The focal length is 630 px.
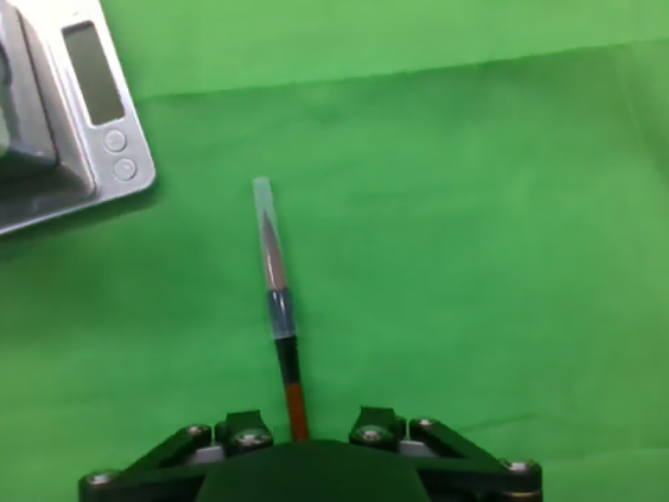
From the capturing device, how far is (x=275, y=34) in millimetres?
276

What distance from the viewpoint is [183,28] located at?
0.900ft

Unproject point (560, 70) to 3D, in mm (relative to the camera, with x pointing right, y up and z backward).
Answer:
(101, 80, -283)

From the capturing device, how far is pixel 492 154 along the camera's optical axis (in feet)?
0.925

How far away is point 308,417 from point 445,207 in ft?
0.365

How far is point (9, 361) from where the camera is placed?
0.271 m

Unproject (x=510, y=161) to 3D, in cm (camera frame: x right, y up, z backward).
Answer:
(7.9, 4.0, -28.2)

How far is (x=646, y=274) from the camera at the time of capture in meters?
0.285

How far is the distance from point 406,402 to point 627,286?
11.1 centimetres

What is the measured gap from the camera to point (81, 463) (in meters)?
0.273

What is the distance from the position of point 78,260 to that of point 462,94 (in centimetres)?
18.4

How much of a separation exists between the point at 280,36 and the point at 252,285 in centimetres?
11.0

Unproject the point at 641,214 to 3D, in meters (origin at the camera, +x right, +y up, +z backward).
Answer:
(0.137, 0.017, -0.285)

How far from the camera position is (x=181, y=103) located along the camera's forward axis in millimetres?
275

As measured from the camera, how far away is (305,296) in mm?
278

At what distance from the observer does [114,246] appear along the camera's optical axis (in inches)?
10.78

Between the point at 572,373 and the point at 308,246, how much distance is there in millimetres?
130

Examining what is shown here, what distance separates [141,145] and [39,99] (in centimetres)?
4.3
